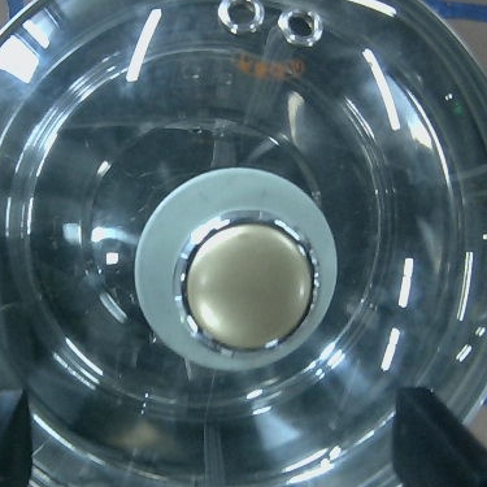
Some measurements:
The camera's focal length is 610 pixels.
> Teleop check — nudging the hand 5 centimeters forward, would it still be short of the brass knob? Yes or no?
no
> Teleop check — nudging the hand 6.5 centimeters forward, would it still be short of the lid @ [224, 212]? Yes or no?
no
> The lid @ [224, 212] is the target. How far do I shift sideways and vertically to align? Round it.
It needs 1 centimeter to the right and 5 centimeters up.
